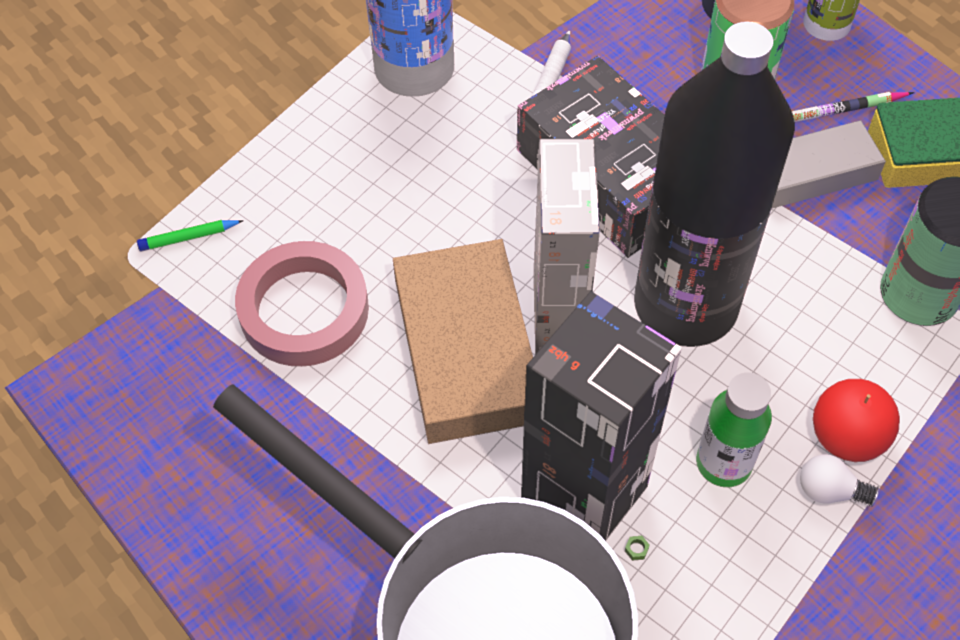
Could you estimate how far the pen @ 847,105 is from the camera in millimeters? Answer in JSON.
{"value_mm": 1178}
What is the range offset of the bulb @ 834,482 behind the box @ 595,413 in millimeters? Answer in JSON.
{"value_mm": 168}
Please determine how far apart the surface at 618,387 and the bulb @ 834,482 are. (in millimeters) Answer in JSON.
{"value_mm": 253}
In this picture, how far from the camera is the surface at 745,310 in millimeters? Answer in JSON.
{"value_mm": 1077}
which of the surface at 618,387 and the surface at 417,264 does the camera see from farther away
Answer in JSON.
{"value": "surface at 417,264"}
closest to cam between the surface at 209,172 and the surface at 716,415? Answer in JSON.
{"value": "surface at 716,415"}
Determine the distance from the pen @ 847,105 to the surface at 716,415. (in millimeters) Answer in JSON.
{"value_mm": 396}
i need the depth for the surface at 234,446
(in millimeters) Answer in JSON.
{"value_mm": 1019}
